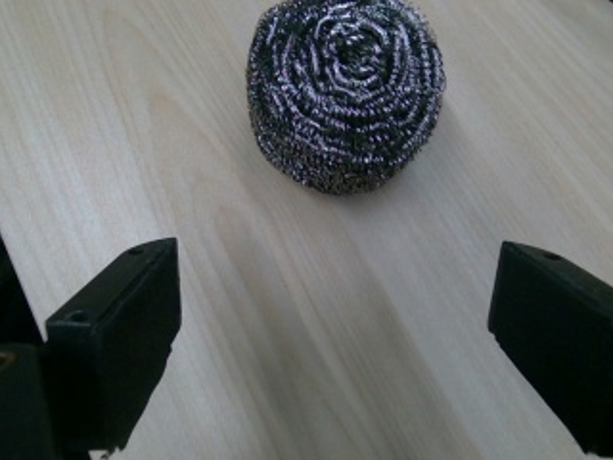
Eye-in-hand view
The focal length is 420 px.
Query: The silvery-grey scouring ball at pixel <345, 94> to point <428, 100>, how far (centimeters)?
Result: Just about 2.4cm.
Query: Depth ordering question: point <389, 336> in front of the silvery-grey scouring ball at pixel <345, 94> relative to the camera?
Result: No
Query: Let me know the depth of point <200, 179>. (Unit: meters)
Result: Somewhere near 0.147m.
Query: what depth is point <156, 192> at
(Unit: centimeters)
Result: Close to 14.6cm.
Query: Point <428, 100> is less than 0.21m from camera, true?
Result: Yes
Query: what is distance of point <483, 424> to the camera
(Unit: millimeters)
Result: Depth: 133mm.
